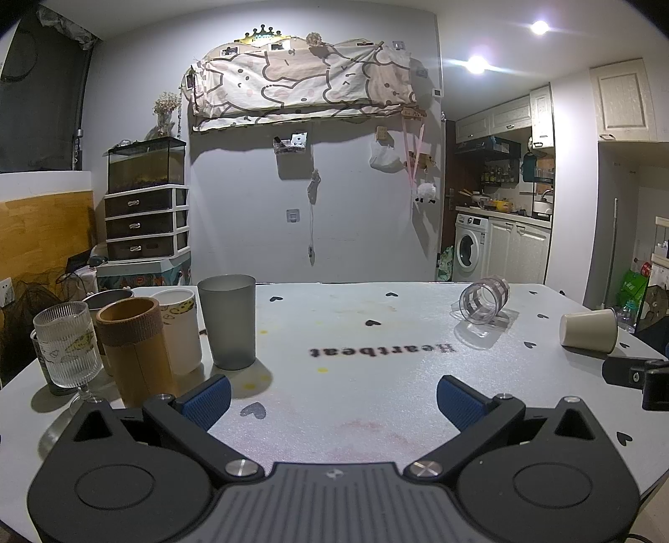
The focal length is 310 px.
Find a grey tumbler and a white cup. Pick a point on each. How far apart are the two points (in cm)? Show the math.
Grey tumbler: pixel (226, 296), depth ~ 34.5 cm
White cup: pixel (180, 327), depth ~ 33.2 cm
Difference across the image ~ 6.6 cm
Depth difference = 34.5 - 33.2 = 1.3 cm
Distance = sqrt(difference across the image**2 + depth difference**2) = sqrt(6.6**2 + 1.3**2) = 6.7 cm
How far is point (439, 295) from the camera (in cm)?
67.1
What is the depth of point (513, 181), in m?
2.633
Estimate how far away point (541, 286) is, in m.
0.761
